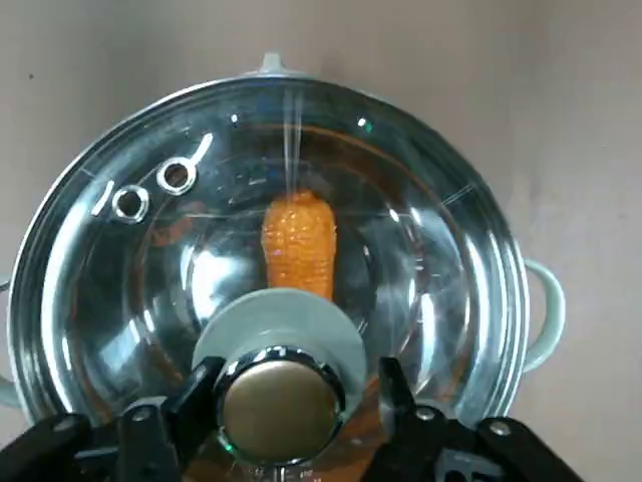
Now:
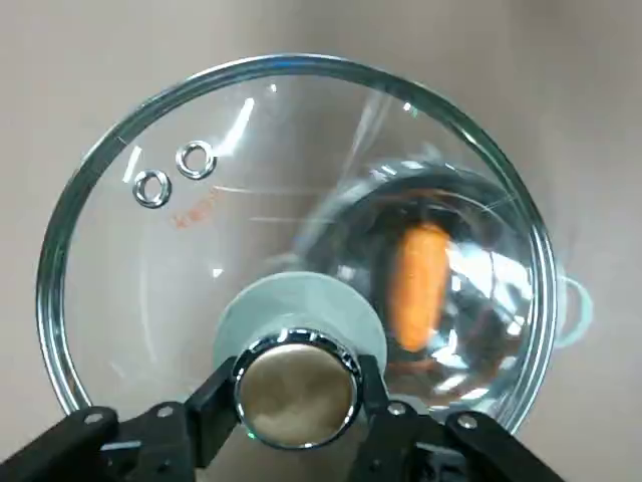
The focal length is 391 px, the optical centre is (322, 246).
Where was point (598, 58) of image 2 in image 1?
out of view
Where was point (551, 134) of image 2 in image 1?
[507, 62]
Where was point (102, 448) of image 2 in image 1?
on the gripper
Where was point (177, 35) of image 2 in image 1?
out of view
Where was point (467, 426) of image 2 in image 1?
on the gripper
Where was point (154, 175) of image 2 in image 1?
moved
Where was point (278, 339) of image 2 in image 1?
moved
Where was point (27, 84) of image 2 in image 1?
out of view
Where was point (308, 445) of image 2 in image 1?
moved
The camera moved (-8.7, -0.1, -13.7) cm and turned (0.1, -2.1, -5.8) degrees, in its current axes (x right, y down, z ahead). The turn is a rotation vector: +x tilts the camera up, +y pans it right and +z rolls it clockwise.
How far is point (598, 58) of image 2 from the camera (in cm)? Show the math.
Same point in image 1: out of view, so can't triangulate
Depth by eye ≈ 42.0 cm
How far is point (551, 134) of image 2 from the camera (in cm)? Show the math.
Same point in image 1: (507, 62)
Lens distortion: small
Without the rotation = (507, 62) rotated by (-0.1, 2.1, 5.8) degrees = (543, 80)
Disparity in y = 80 − 134 = -54 px
Pixels from centre = 80 − 246 = -166 px
Depth = (focal length × move down − pixels from centre × move ahead) ÷ disparity = (391 × (-0.1) − (-166) × (-13.7)) ÷ (-54) = (-39.1 − 2274.2) ÷ (-54) = -2313.3 ÷ (-54) = 42.8 cm
